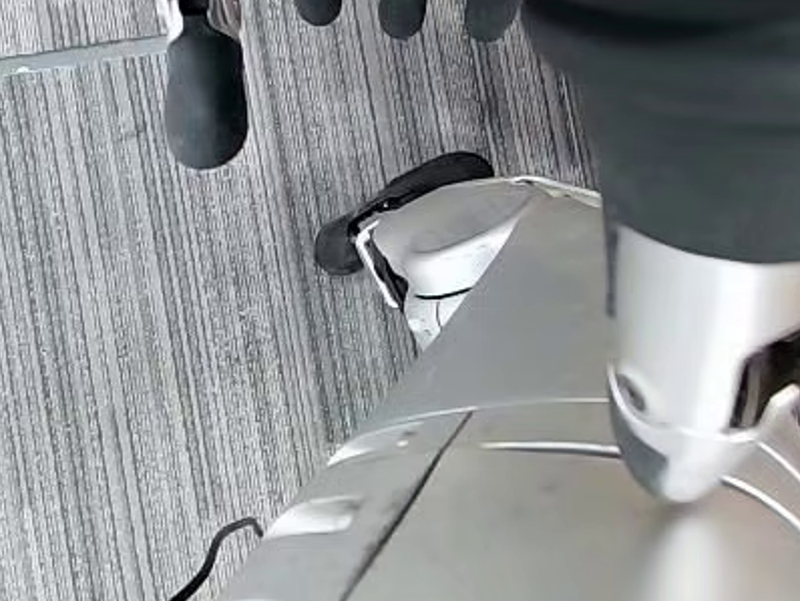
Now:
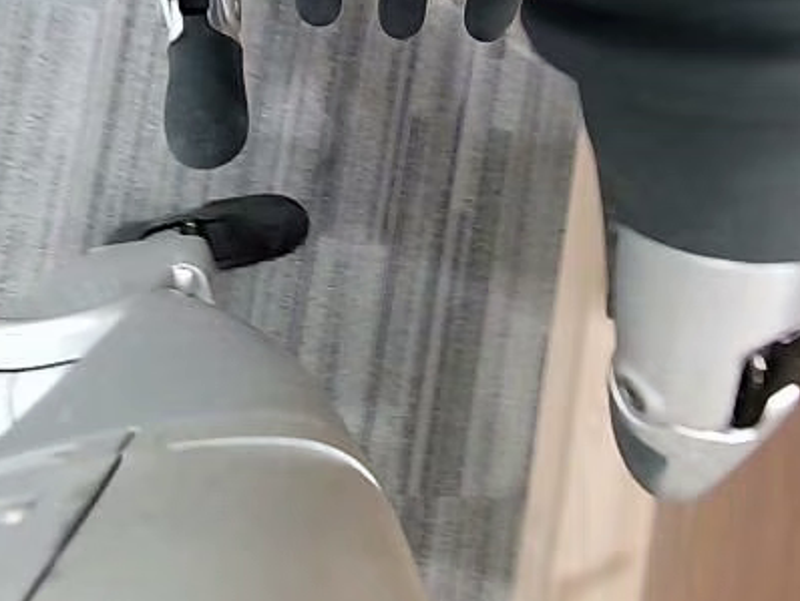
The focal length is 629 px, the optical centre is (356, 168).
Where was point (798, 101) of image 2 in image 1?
on the gripper
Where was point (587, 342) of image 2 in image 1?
out of view
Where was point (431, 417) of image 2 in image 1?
hidden
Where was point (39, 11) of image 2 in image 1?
hidden
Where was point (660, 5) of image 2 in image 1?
on the gripper
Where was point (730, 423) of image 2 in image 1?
on the gripper
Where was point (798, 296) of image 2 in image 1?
on the gripper
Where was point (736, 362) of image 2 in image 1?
on the gripper
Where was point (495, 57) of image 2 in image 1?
out of view
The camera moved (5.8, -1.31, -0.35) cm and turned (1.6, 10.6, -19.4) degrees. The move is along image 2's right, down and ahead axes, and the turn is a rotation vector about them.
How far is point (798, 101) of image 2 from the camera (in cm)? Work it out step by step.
Match in image 1: it moves with the camera, so can't triangulate
Depth ~ 5.0 cm
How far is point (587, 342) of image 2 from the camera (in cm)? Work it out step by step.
Match in image 1: out of view, so can't triangulate
Depth ~ 62.0 cm
